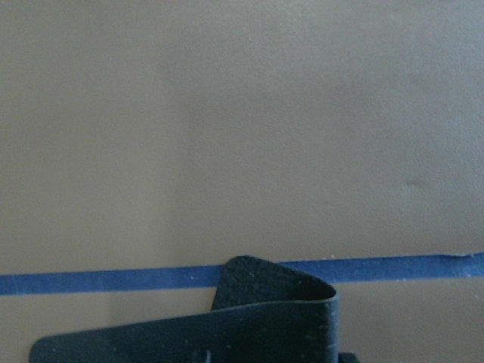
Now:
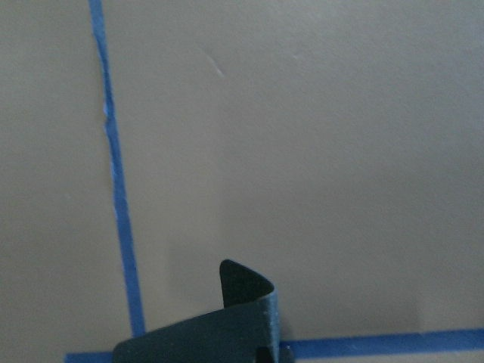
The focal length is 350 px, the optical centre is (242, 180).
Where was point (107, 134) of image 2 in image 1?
out of view
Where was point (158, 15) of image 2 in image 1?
out of view
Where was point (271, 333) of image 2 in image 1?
on the gripper
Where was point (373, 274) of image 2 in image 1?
[225, 198]
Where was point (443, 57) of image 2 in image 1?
out of view
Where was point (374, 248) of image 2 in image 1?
[229, 170]
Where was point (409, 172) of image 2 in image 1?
[273, 89]
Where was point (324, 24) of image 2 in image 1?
out of view
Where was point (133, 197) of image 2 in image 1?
out of view
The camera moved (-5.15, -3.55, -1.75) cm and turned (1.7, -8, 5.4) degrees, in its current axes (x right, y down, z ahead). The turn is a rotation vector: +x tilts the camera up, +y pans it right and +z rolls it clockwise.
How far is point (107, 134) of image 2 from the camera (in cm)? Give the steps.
Same point in image 1: out of view, so can't triangulate
Depth ≈ 22.5 cm
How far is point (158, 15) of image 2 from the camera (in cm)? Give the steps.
Same point in image 1: out of view, so can't triangulate
Depth ≈ 21.9 cm
